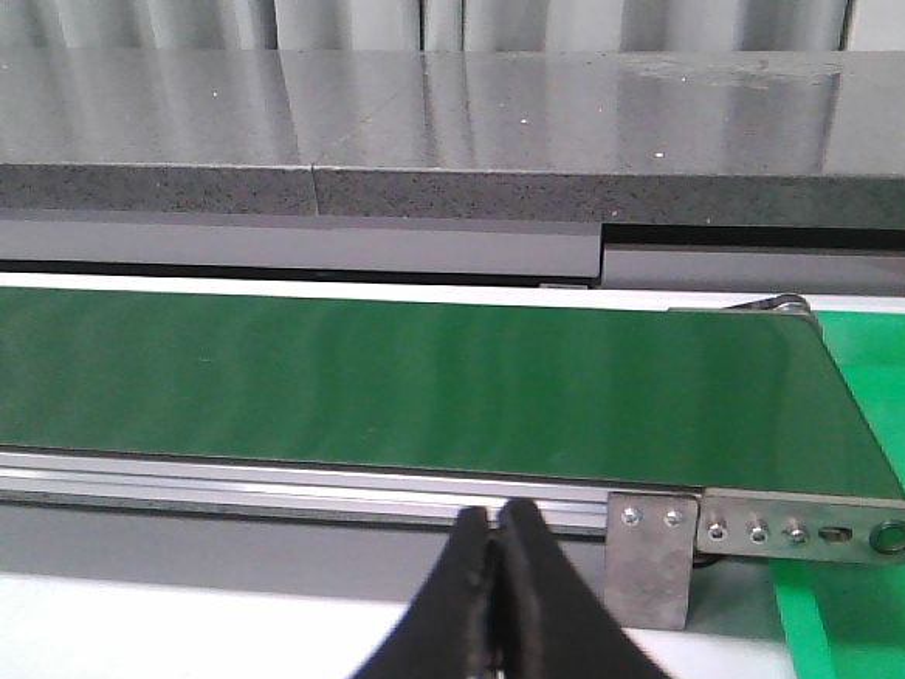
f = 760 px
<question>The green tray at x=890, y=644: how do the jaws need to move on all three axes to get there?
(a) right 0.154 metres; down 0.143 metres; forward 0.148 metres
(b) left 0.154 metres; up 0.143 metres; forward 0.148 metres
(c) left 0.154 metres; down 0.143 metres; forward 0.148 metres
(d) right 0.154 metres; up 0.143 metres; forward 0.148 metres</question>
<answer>a</answer>
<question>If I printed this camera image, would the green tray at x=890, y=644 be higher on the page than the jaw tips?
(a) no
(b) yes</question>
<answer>a</answer>
